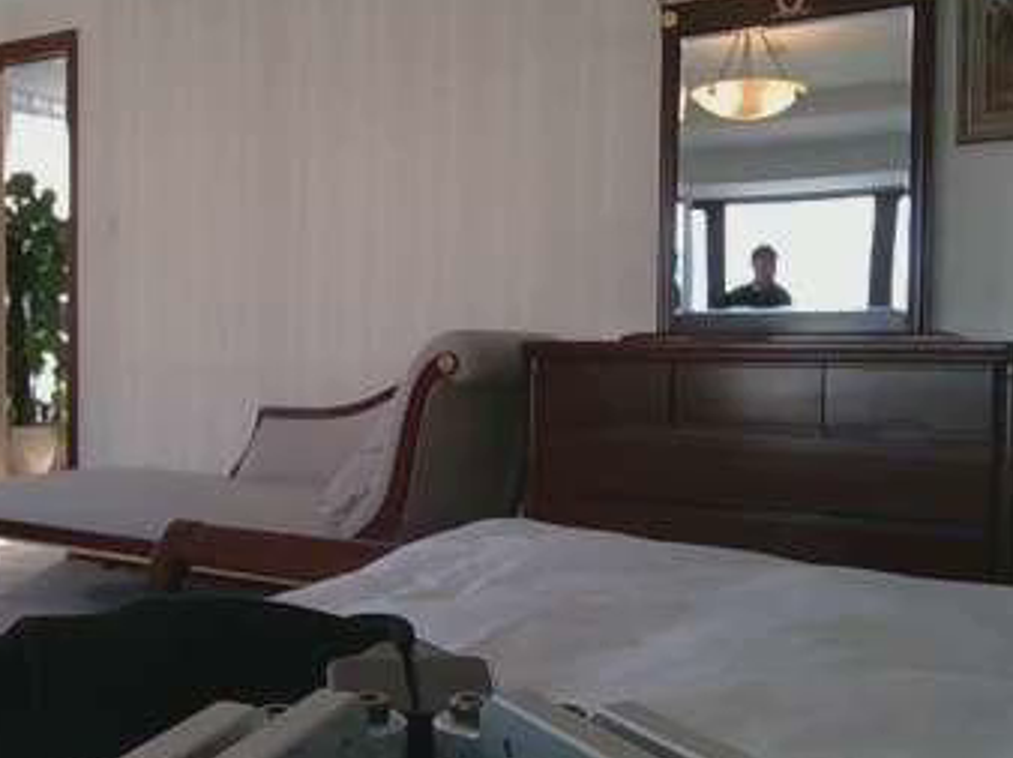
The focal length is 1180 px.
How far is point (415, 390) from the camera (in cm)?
295.9
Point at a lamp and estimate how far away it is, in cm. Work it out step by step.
Location: (741, 97)
Edges: (724, 61), (775, 111)
Size in pixels = √((775 - 724)² + (111 - 61)²) = 71 px
Real size ≈ 19.8 cm
Depth = focal length · real size / size in pixels = 1180 · 19.8 / 71 = 329.1 cm
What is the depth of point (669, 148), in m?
3.262
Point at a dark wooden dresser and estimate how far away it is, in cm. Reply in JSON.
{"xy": [828, 450], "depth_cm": 267.8}
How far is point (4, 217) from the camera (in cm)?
526.7
